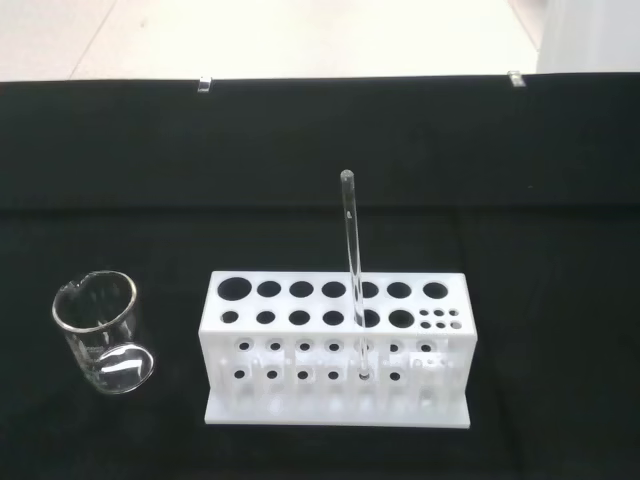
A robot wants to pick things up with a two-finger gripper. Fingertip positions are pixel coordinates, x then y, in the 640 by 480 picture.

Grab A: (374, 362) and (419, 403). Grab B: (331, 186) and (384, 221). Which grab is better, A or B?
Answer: B

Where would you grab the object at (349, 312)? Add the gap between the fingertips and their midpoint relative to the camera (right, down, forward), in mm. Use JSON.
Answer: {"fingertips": [[338, 224], [339, 195]], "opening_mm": 30, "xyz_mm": [11, -21, 413]}

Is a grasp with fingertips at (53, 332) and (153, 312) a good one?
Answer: Yes

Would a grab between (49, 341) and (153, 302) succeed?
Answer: Yes

